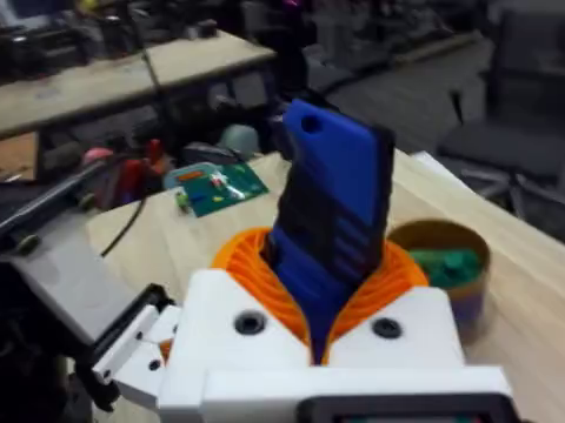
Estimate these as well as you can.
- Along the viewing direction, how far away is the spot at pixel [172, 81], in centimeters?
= 217.0
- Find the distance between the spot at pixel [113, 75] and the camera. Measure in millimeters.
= 2487
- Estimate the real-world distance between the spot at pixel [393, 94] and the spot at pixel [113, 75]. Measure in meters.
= 2.153
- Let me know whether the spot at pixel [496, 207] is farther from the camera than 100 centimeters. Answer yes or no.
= no
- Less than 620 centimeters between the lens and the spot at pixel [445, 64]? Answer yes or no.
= yes
